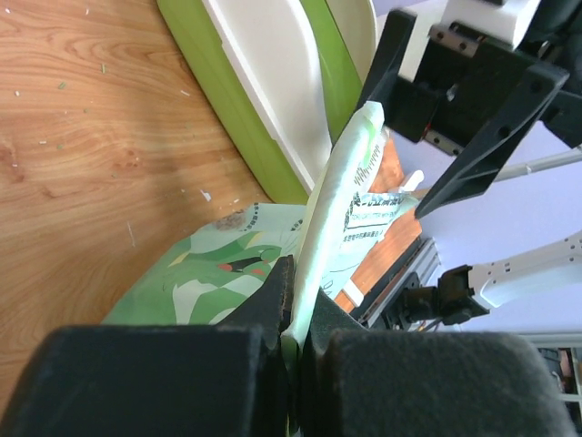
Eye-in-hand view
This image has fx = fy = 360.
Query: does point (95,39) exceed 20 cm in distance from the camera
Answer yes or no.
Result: Yes
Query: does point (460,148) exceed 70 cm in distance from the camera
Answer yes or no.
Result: No
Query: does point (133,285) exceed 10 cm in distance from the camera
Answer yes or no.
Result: Yes
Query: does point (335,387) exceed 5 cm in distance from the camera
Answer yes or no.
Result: No
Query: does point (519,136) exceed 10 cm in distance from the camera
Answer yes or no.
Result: Yes
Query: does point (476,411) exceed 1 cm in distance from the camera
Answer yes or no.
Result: Yes
